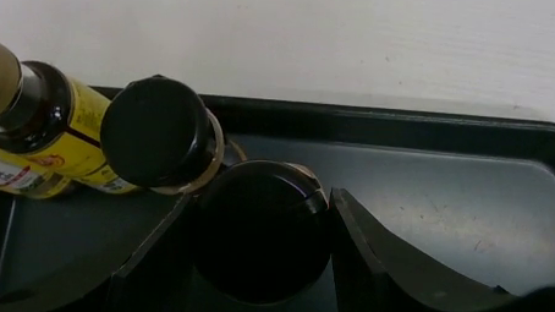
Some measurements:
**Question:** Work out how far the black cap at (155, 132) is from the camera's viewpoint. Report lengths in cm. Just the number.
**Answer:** 17.1

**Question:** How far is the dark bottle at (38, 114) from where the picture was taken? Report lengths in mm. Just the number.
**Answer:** 171

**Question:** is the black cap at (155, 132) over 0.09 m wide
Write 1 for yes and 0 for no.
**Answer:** 0

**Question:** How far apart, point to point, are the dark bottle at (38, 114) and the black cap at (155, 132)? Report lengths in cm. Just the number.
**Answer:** 4.3

